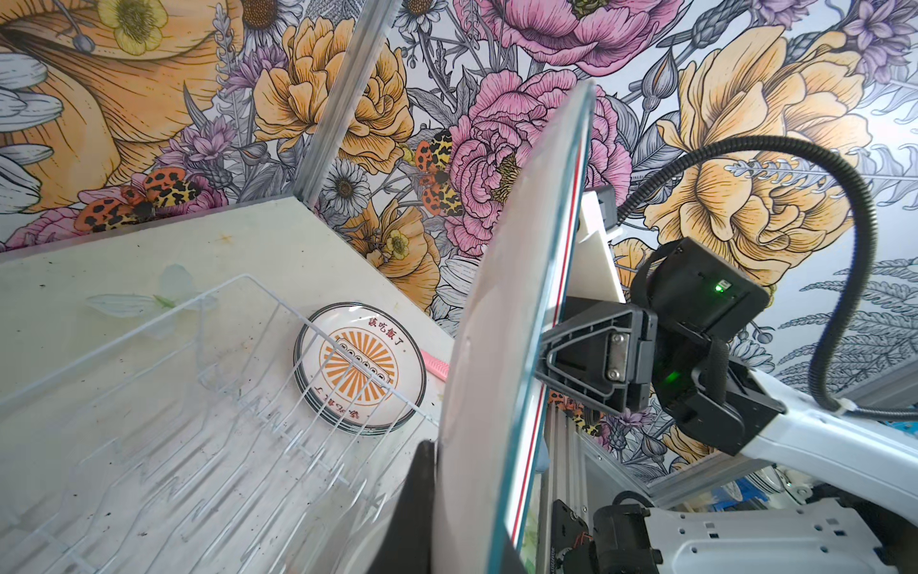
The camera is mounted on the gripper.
Planning a pinch grasp on the orange-patterned plate at pixel column 359, row 369: how wide is it? In cm, please.
Answer:
Maybe 17.4 cm.
How much distance separates the camera from the orange-patterned plate at pixel column 359, row 369? In cm, please.
Answer:
It's 46.8 cm away.
